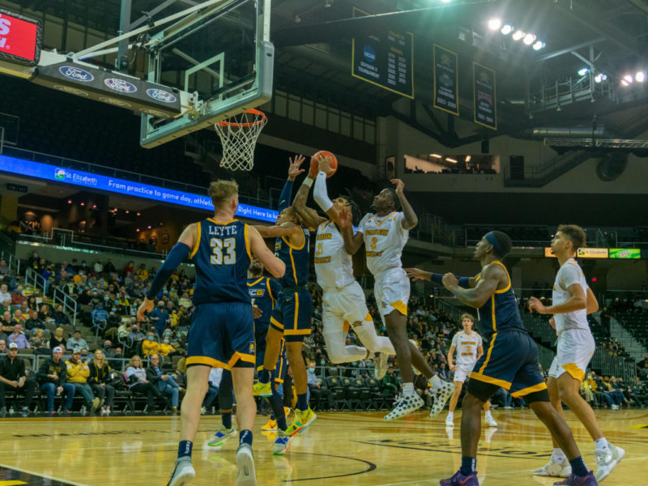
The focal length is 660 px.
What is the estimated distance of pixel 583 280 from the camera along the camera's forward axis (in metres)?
5.45

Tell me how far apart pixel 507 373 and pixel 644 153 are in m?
32.3

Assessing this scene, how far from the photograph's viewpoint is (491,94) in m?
24.5

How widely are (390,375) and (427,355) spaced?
3109mm

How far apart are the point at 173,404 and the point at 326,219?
8.06m

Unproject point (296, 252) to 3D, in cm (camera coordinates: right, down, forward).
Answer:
(-29, 10, 698)

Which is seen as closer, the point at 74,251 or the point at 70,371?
the point at 70,371

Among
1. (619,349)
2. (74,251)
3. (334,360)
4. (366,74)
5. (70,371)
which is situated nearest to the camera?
(334,360)

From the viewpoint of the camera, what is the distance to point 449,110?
22417 mm

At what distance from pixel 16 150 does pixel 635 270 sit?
3442 centimetres

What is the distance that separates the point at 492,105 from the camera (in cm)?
2442

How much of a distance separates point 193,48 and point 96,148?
675 inches

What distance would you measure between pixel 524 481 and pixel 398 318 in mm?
2136

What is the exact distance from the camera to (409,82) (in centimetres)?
2102

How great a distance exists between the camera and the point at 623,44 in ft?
81.1

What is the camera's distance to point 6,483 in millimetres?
4327

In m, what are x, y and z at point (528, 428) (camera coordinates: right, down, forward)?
(3.50, 3.17, 11.31)

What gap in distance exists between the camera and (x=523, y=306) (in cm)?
3273

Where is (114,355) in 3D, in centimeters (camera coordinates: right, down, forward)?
(-475, 256, 1502)

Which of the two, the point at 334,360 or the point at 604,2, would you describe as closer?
the point at 334,360

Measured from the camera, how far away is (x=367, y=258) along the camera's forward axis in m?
7.21

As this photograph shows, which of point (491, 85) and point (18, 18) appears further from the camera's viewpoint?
point (491, 85)

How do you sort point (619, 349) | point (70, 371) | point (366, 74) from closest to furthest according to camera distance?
point (70, 371) → point (366, 74) → point (619, 349)
